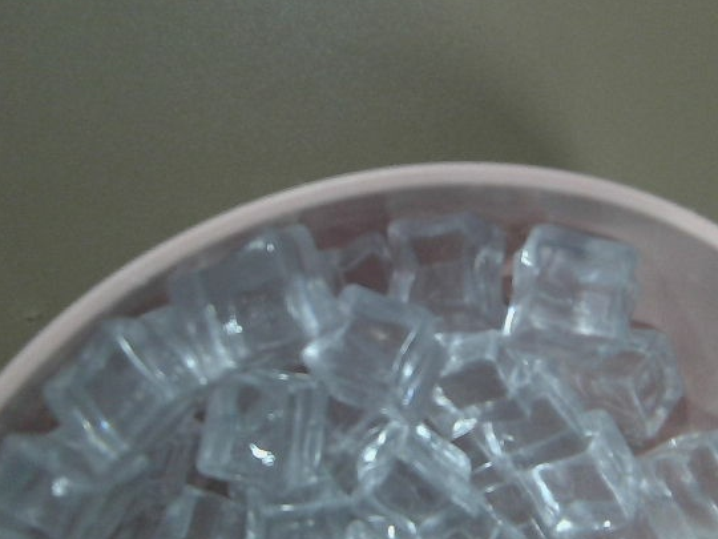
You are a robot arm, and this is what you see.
In this image, the depth of the spot at <614, 498> is roughly 6 inches.
The depth of the spot at <228, 359> is 5 inches.
The depth of the spot at <263, 144> is 7 inches.
Measured point to point, the spot at <614, 498> and the spot at <263, 144> are 5 inches apart.
In this image, the depth of the spot at <483, 341> is roughly 5 inches.
Between the spot at <1, 293> and the spot at <660, 204>, the one closer to the camera is the spot at <660, 204>.
As the crow flies, the spot at <228, 359> to the spot at <1, 293> is 4 inches.
The distance from the camera to the spot at <540, 510> is 6 inches.
